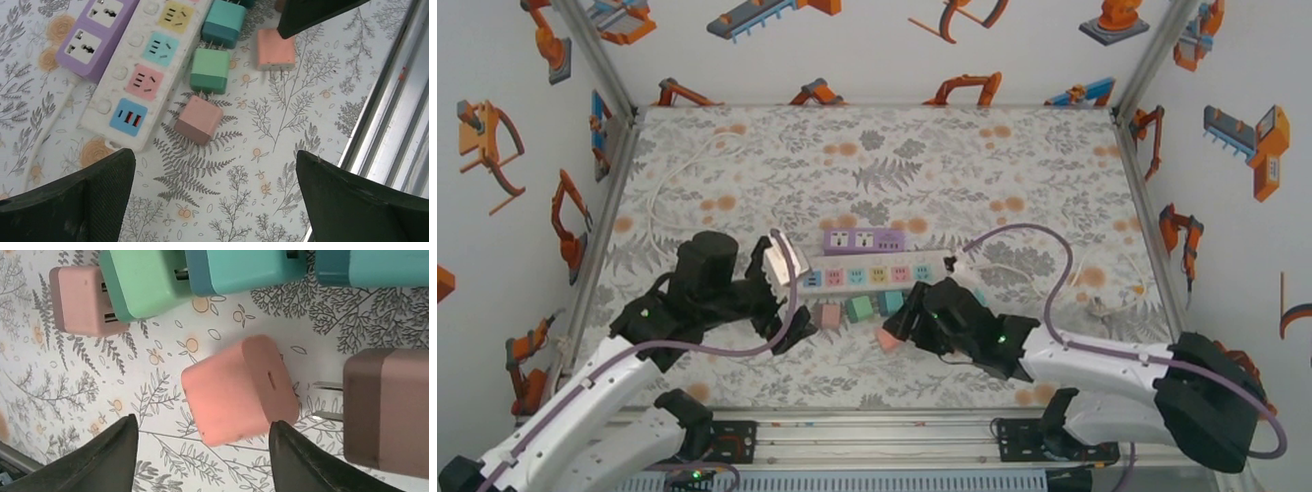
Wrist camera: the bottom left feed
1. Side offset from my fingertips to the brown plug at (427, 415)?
That's 7.1 cm to the right.
